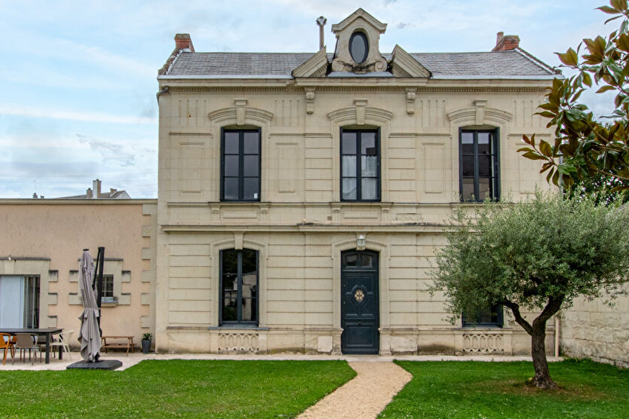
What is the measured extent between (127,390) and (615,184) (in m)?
8.44

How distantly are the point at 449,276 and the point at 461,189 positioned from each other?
5.98m

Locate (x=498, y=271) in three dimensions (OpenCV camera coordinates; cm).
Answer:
(301, 102, 1072)

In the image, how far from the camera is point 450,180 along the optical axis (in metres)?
16.9

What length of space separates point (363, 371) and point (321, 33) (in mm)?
9565

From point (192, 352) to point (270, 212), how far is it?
4.12m

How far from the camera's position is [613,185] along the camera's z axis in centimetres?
497

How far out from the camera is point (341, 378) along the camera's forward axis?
486 inches

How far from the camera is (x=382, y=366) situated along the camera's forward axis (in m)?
14.3

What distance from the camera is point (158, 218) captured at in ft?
53.7

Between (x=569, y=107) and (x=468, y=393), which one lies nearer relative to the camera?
(x=569, y=107)

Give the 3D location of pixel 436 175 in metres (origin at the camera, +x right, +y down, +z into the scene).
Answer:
(3.13, -0.89, 16.87)

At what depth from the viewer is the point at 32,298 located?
16.8 m

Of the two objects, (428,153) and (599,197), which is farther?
(428,153)

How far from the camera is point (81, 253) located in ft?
55.2

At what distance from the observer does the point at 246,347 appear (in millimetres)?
16199

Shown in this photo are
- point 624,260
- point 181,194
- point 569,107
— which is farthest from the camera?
point 181,194

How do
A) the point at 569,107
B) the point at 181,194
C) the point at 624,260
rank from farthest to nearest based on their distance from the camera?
the point at 181,194
the point at 624,260
the point at 569,107

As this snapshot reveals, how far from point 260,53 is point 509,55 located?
23.7 ft

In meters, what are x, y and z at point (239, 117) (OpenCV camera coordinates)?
(-1.99, -2.42, 16.69)

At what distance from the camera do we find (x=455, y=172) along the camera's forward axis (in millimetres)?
16917

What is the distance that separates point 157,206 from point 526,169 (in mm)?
9740

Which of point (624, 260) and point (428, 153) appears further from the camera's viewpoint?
point (428, 153)
